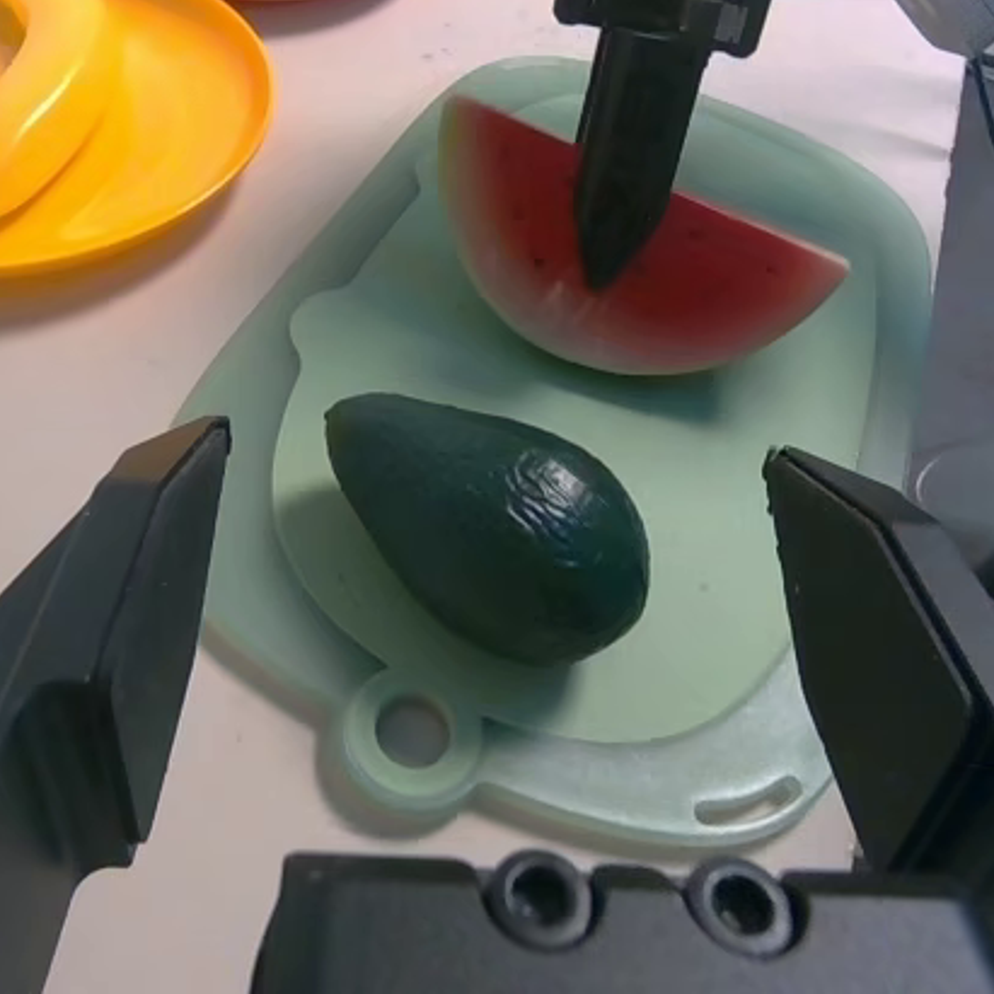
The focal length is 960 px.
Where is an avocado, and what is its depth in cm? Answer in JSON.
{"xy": [497, 521], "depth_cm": 22.2}
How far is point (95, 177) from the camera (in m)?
0.359
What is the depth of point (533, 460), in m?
0.229
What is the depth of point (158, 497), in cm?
9.9
